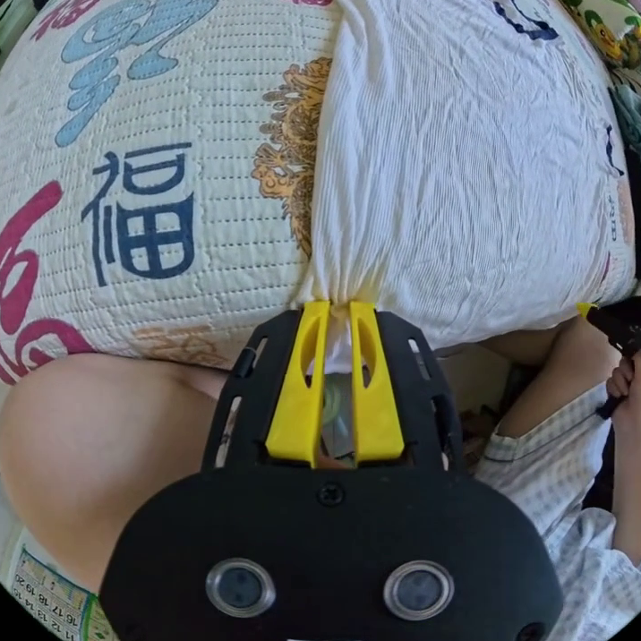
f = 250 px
[request] Please report the distance between the lens and the cream quilted bedspread at pixel (x=173, y=126).
[reply] Approx. 0.099 meters
[request] Less than 0.2 meters from the camera: is that where the spot at (x=417, y=175) is?
[reply] Yes
[request] Which one is closer to the lens, the spot at (x=271, y=387) or the spot at (x=165, y=303), in this image?
[reply] The spot at (x=271, y=387)
[request] Of the spot at (x=217, y=357) and the spot at (x=548, y=401), which lies nearer to the camera?
[reply] The spot at (x=217, y=357)
